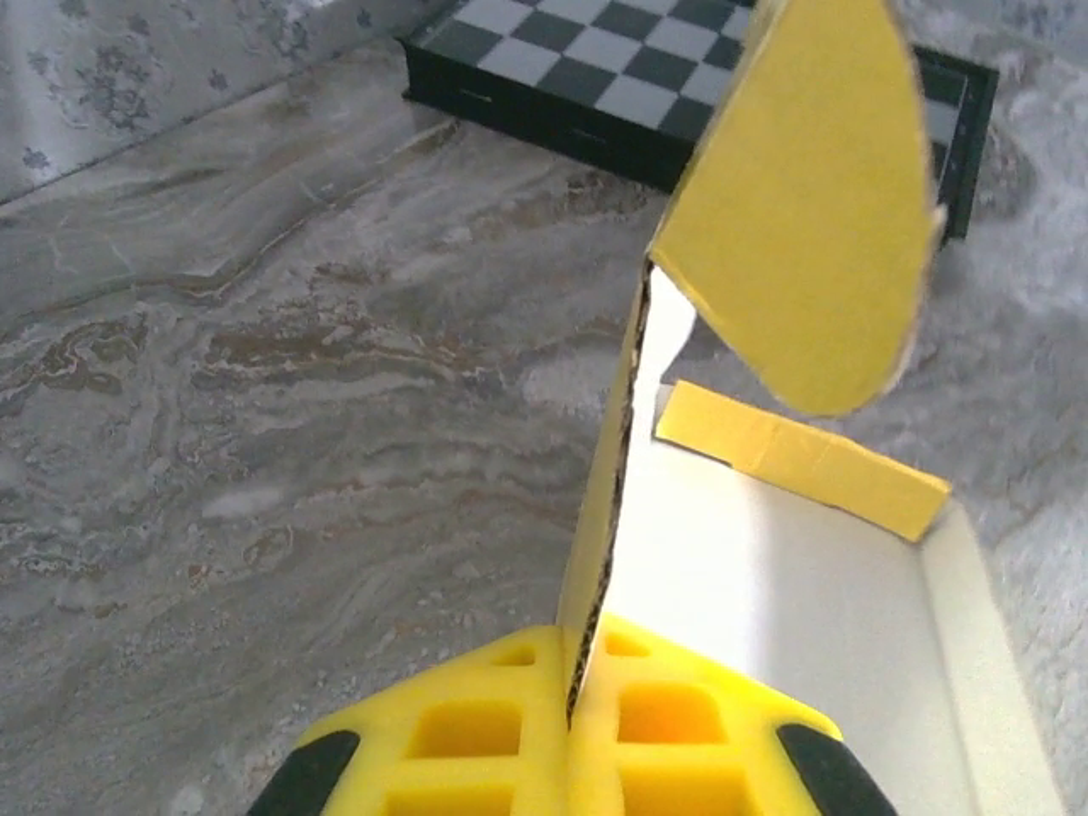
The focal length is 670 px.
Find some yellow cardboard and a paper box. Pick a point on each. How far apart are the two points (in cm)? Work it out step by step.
Yellow cardboard: pixel (806, 459), depth: about 29.4 cm
Paper box: pixel (745, 534), depth: about 28.9 cm
Gap across the image: about 4.3 cm
Depth gap = 29.4 - 28.9 = 0.5 cm
Total distance = sqrt(gap across the image^2 + depth gap^2) = sqrt(4.3^2 + 0.5^2) = 4.3 cm
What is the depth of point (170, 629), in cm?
26.3
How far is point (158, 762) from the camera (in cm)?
23.8
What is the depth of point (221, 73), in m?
0.426
